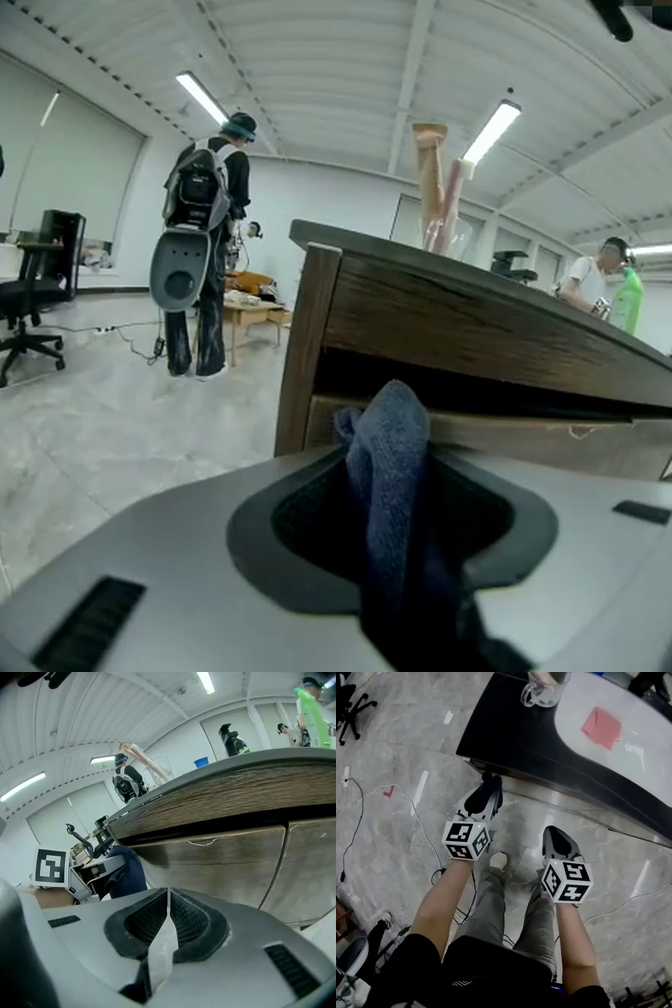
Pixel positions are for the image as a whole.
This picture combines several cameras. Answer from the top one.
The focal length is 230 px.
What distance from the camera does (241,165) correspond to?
118.5 cm

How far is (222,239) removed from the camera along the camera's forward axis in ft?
4.36

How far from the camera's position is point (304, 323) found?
0.414 feet

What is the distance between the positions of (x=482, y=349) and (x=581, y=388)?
0.375ft

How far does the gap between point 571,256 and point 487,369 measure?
5457 mm

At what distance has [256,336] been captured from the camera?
2.69 m

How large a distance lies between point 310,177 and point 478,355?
4249 mm

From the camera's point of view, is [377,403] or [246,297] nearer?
[377,403]

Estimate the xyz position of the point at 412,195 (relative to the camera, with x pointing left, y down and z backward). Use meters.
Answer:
(-1.174, -2.357, -3.280)

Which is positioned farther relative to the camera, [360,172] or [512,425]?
[360,172]

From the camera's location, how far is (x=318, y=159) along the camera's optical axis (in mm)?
3235

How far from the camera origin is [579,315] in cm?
10.9

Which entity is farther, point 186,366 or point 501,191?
point 501,191

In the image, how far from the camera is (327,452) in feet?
0.31

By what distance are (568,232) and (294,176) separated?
501.7cm

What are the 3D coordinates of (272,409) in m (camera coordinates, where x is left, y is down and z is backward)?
(0.367, 0.417, -1.277)

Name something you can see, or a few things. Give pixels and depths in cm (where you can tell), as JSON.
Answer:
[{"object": "office chair", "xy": [17, 304]}, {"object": "backpack", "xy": [204, 252], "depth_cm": 118.7}, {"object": "wooden cabinet", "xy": [499, 334], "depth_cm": 11.8}]

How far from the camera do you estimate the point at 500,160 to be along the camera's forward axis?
199.7cm
